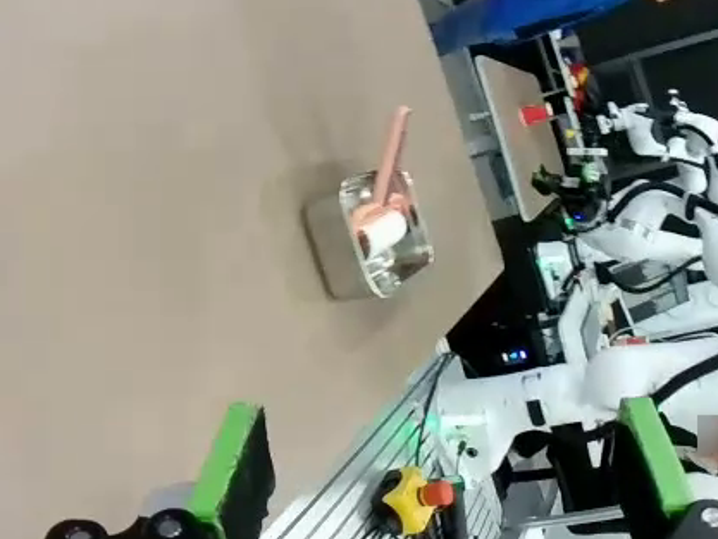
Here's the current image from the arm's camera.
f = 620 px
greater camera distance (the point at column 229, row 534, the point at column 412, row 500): the point at column 412, row 500
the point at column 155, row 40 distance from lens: 48.8 centimeters
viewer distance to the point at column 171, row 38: 50.5 centimeters
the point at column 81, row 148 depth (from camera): 40.2 centimeters
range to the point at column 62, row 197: 38.2 centimeters
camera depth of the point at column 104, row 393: 37.6 centimeters
